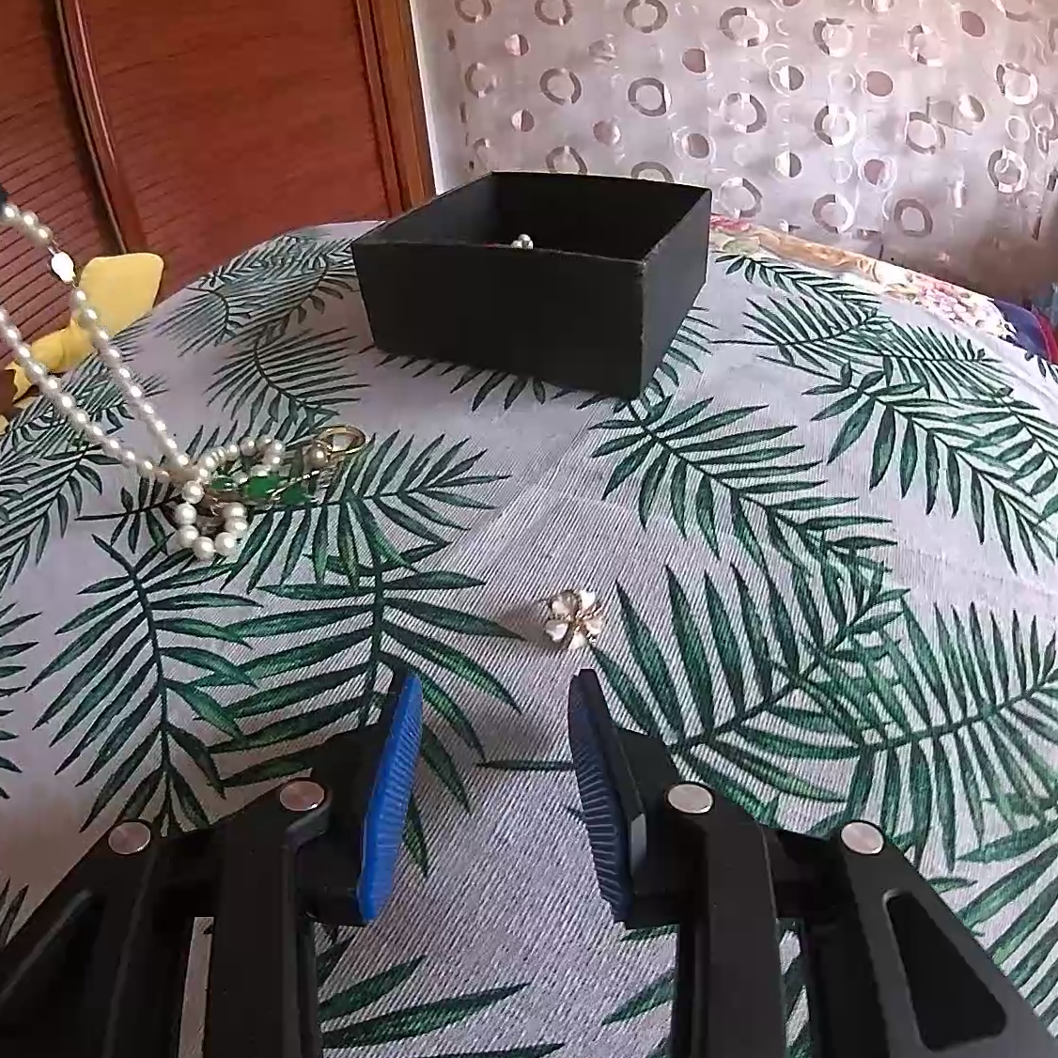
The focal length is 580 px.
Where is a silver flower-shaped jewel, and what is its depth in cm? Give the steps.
Position in the image: (573, 625)
Edges: (573, 588), (573, 649)
Span in pixels = 649 − 588 = 61 px
True span ≈ 1.6 cm
Depth = focal length × true span / span in pixels = 580 × 1.6 / 61 = 15.2 cm
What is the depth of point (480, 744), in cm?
13.1
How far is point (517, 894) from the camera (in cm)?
10.7
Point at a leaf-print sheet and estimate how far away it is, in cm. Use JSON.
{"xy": [892, 574], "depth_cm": 14.6}
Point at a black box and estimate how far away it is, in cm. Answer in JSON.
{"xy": [583, 311], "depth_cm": 19.3}
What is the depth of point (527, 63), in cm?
156.5
